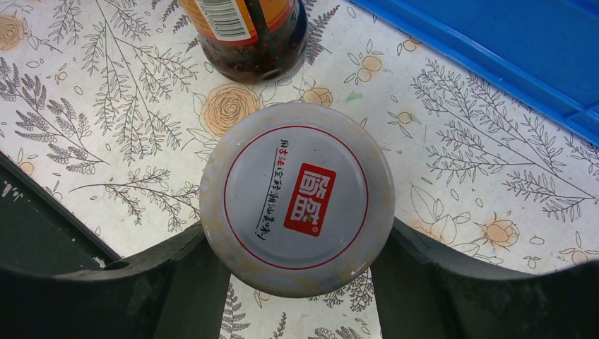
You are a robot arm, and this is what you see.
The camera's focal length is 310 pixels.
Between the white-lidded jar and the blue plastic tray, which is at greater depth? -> The blue plastic tray
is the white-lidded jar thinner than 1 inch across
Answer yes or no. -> No
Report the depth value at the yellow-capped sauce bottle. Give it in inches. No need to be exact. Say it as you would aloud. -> Six inches
